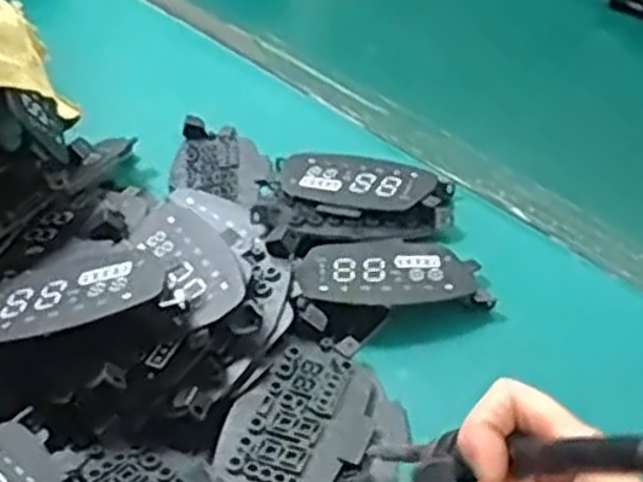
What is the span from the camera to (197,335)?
0.46 m

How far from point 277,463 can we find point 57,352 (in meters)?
0.13

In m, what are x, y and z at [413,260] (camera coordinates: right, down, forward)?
(0.057, 0.012, 0.524)

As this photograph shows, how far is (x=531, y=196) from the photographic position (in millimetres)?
585

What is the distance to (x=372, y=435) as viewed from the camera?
1.462 feet

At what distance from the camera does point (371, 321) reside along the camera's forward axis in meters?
0.49

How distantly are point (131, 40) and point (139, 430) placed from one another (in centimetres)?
48.3

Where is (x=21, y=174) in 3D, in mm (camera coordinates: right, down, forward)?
(-171, -38, 533)

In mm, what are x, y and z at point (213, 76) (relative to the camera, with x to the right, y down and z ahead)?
(-88, -138, 761)

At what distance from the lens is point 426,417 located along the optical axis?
1.509ft

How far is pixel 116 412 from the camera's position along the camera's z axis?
17.86 inches

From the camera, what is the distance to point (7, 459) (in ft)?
1.38

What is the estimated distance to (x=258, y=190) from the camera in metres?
0.61

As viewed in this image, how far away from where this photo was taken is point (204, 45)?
0.79 m
